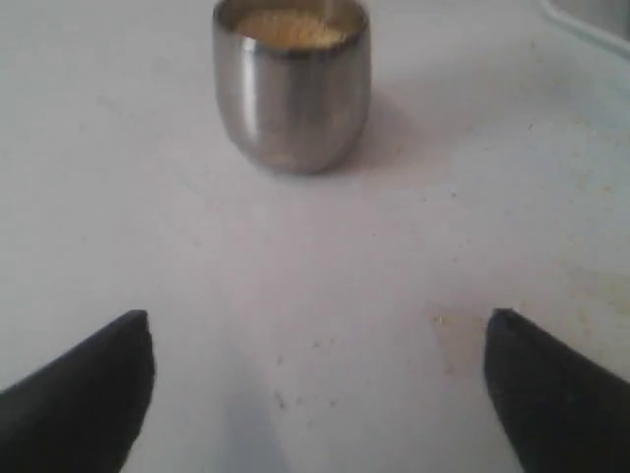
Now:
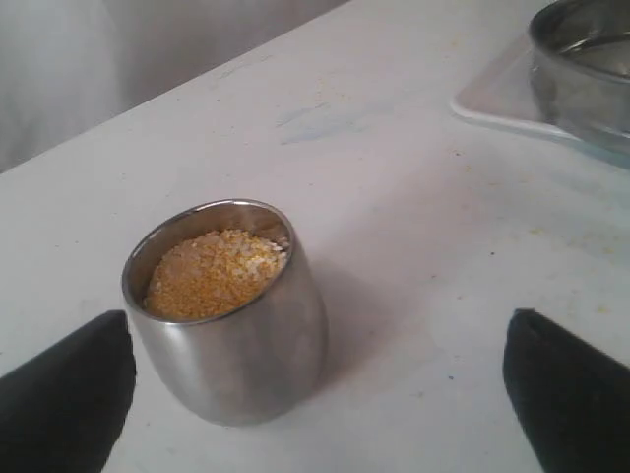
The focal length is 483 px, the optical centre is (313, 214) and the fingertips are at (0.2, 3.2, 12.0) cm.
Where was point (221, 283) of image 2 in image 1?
[292, 43]
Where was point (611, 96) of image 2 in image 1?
out of view
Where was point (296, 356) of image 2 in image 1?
[336, 121]
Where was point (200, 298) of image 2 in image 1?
[273, 43]
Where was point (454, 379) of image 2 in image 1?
[455, 198]
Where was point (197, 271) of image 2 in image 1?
[273, 32]
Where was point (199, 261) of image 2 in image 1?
[276, 28]
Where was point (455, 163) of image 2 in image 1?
[529, 52]
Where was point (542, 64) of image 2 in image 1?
out of view
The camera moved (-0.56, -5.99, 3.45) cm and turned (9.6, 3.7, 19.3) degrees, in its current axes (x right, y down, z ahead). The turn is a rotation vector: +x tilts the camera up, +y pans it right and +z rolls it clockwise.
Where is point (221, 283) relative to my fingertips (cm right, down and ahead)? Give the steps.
In image 1: (292, 43)
Lens distortion: small
Without the rotation = (292, 43) rotated by (-9.6, -3.7, -19.3) degrees = (222, 148)
Disparity in y = 148 - 283 = -135 px
Pixels from centre = 148 - 214 = -66 px
Depth = (focal length · move down - pixels from centre · move ahead) / disparity = (483 · (-5.99) - (-66) · 3.45) / (-135) = (-2893.17 - (-227.7)) / (-135) = -2665.47 / (-135) = 19.7 cm
Right of the camera = (x - centre x) · depth / focal length = (221 - 313) · 19.7 / 483 = -3.8 cm
Down from the camera = (y - centre y) · depth / focal length = (283 - 214) · 19.7 / 483 = 2.8 cm
From the fingertips = (right, down, depth) - fingertips = (-3.8, 2.8, 19.7) - (0.2, 3.2, 12.0) = (-4.0, -0.4, 7.7) cm
Between the fingers? no
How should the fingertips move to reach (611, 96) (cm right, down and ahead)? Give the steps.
In image 1: out of view, so can't triangulate
Depth by eye ≈ 26.9 cm
Right of the camera ≈ 16.4 cm
Down from the camera ≈ -6.5 cm
From the fingertips = (right, down, depth) - fingertips = (16.4, -6.5, 26.9) - (0.2, 3.2, 12.0) = (16.2, -9.7, 14.9) cm
Between the fingers? no
